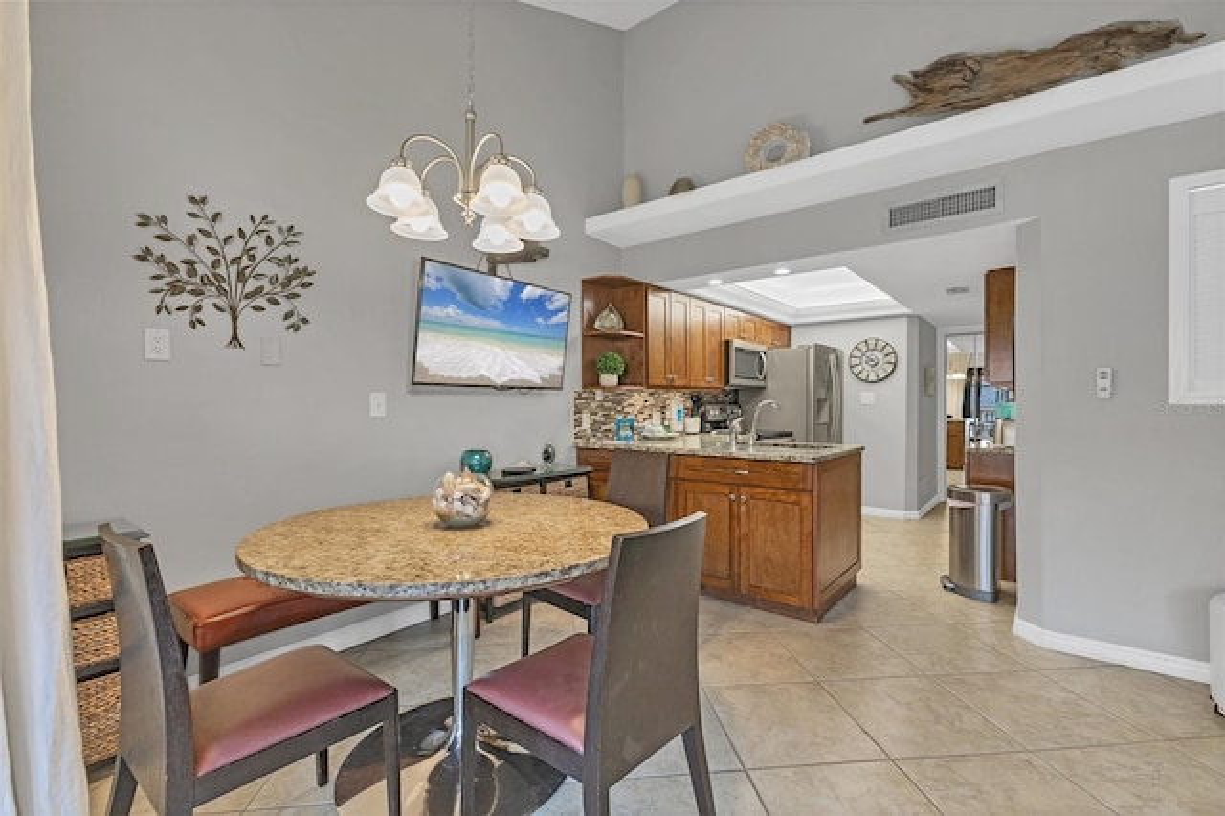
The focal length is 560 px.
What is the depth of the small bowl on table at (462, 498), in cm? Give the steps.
Edge pixels: (431, 498), (491, 498)
Physical span ≈ 19.0 cm
Apparent span = 491 - 431 = 60 px
Distance = focal length * physical span / apparent span = 560 * 19.0 / 60 = 177.3 cm
